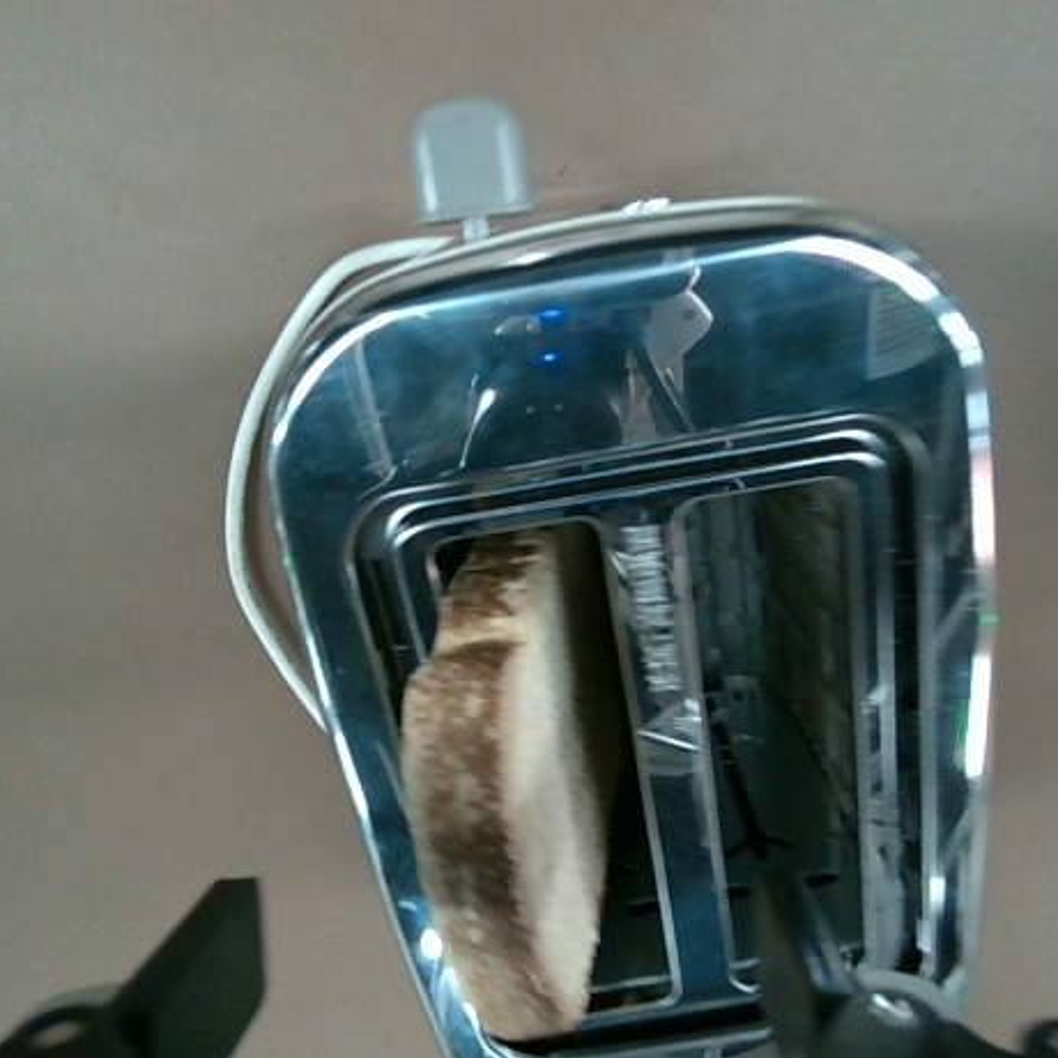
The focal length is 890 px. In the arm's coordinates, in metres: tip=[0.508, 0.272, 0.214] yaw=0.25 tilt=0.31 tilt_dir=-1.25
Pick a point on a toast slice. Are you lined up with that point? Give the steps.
Toast slice: pixel (509, 785)
Spot straight below the gripper: (514, 898)
Error right in the picture: about -0.001 m
Error up in the picture: about 0.021 m
Picture right, in the arm's axes = (cos(yaw), sin(yaw)) = (cos(0.25), sin(0.25)) = (0.969, 0.247)
Picture up, in the arm's axes = (-sin(yaw), cos(yaw)) = (-0.247, 0.969)
Move = error right * picture right + error up * picture up = -0.001 * (0.969, 0.247) + 0.021 * (-0.247, 0.969) = (-0.006, 0.020) m
Target = tip + move = (0.508, 0.272) + (-0.006, 0.020) = (0.502, 0.292) m
Length of the move = sqrt((-0.006)^2 + 0.020^2) = 0.021 m
Lined up (within 0.02 m)? 0.021 >= 0.02, so no
